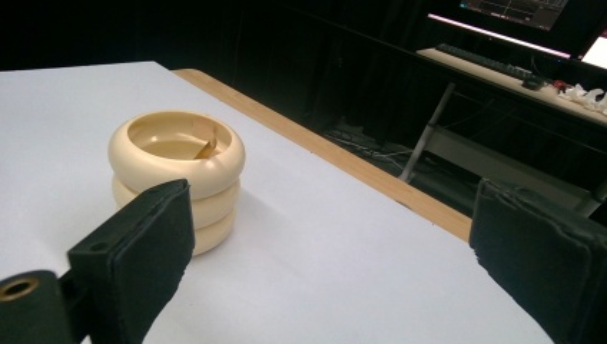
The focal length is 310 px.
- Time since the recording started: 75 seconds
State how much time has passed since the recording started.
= 75 seconds have passed since the recording started.
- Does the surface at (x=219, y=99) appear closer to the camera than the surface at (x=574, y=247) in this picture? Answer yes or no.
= No
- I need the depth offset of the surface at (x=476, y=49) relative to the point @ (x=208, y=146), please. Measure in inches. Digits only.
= 50.4
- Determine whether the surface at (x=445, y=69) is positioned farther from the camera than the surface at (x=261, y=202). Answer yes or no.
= Yes
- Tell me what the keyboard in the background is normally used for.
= A keyboard is normally used for typing text and commands into a computer.
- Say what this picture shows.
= A cream-coloured ridged round container sits on a white-topped table between two dark gripper fingers, with a desk, keyboard and screen in the background.
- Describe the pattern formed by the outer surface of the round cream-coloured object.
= Its outer surface has thick, rounded horizontal ridges that look like stacked rings.
